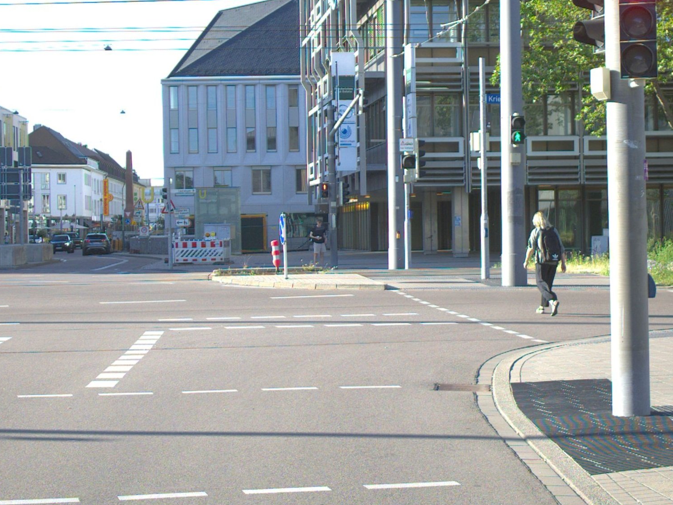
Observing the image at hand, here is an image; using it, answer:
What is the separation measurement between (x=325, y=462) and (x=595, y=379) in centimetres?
523

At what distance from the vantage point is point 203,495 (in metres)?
8.51

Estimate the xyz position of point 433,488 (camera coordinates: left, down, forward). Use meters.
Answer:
(-0.55, 1.32, 8.71)

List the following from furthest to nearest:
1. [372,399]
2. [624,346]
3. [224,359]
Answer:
[624,346] > [224,359] > [372,399]

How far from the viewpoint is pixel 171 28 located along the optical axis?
34061 mm

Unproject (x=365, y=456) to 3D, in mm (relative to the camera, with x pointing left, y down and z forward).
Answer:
(-186, 1282, 9746)

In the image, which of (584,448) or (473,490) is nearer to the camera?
(473,490)

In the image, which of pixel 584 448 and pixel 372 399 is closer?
pixel 584 448

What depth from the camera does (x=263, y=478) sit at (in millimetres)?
9000

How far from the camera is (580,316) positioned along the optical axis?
22915 millimetres

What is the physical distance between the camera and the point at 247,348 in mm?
17884

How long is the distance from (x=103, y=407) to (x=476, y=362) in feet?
16.7

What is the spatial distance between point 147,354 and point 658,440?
26.3 ft

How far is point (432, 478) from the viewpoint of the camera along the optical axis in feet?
29.7

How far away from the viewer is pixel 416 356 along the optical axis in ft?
54.6

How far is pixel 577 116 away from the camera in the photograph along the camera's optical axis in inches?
2664

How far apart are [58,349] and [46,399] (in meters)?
5.12

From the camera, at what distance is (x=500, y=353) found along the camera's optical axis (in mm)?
17055

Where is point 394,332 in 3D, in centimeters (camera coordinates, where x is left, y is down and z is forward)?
(-75, 102, 1989)

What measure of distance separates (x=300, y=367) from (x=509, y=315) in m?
8.24

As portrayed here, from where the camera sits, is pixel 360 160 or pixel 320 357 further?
pixel 360 160

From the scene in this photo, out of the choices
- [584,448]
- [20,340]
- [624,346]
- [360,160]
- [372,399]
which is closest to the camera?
[584,448]

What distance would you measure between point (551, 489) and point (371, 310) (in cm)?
1538
